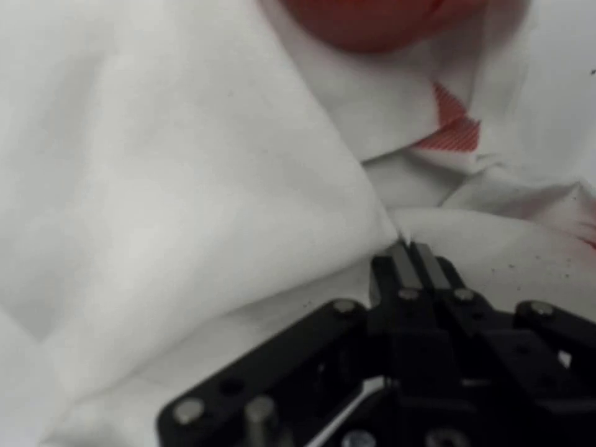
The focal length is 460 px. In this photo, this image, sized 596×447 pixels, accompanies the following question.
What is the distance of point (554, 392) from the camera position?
8.4 cm

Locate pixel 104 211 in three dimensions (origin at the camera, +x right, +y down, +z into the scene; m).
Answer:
(-0.071, -0.004, 0.173)

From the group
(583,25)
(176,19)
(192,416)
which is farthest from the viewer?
(583,25)

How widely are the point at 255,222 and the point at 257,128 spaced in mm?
34

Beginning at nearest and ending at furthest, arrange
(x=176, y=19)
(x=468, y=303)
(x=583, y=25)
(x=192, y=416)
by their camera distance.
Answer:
(x=192, y=416)
(x=468, y=303)
(x=176, y=19)
(x=583, y=25)

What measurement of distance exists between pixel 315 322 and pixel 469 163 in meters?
0.093

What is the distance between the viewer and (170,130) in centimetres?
16.6

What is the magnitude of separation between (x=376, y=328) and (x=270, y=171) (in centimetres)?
7.1

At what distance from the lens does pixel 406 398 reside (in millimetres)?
82

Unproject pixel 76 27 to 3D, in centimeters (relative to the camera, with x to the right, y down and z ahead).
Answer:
(-7.7, -6.8, 16.3)

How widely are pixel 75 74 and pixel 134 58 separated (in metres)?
0.022

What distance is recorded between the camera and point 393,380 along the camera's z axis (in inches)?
3.61

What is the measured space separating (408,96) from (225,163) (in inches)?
2.88

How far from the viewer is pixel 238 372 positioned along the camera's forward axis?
0.316ft

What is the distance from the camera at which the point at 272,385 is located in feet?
0.303

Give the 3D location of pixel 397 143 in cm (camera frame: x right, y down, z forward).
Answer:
(3.8, -3.0, 17.1)

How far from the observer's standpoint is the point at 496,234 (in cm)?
15.8

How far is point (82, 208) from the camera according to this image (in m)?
0.173

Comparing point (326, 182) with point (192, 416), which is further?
point (326, 182)

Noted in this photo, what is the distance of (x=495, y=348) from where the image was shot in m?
0.097

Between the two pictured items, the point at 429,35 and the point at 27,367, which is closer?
the point at 429,35

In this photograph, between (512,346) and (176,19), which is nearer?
(512,346)

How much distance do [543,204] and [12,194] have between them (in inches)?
7.71
